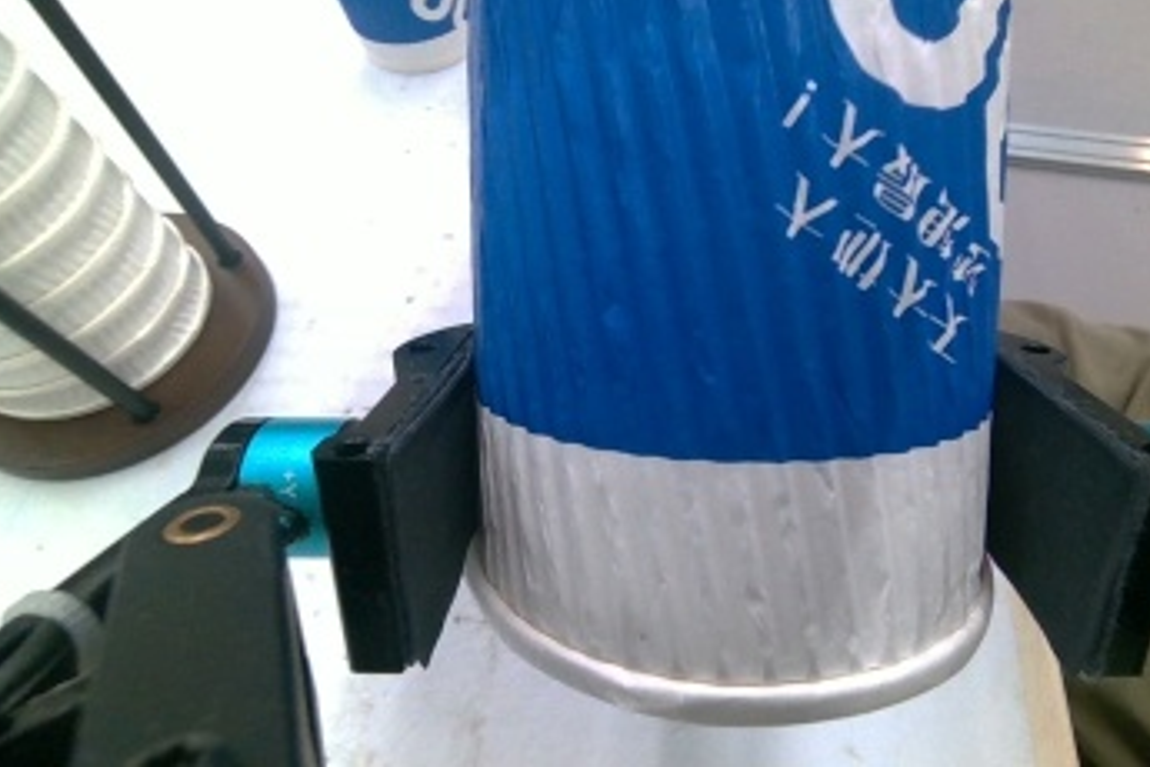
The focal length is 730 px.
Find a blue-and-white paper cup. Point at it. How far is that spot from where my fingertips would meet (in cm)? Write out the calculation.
Where the fingertips would meet: pixel (715, 413), depth ≈ 11.4 cm
Blue-and-white paper cup: pixel (738, 118), depth ≈ 6.3 cm
Ahead = object depth - fingertip depth = 6.3 - 11.4 = -5.1 cm
Right of the fingertips ≈ -0.2 cm
Down from the fingertips ≈ -2.9 cm
Distance = √(ahead² + right² + down²) = √((-5.1)² + (-0.2)² + (-2.9)²) = 5.9 cm
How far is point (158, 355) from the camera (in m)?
0.23
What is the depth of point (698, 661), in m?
0.07
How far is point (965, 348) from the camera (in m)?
0.07
